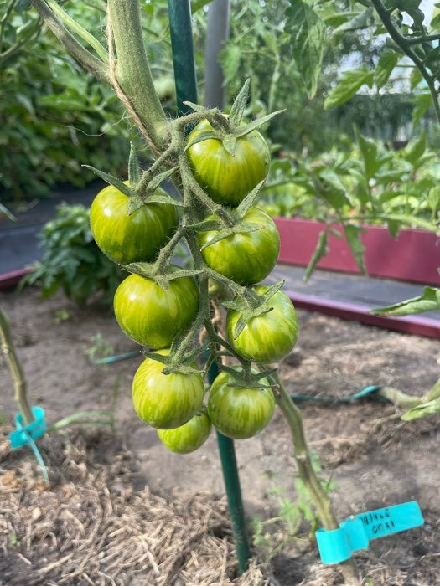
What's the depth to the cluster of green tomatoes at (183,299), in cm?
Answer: roughly 33.9 cm
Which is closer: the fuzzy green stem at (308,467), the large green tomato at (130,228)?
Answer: the large green tomato
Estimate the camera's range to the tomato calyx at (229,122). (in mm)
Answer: roughly 324 mm
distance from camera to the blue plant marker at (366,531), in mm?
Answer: roughly 520 mm
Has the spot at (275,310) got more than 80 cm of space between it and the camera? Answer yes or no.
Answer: no
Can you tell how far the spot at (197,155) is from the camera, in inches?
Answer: roughly 13.0 in
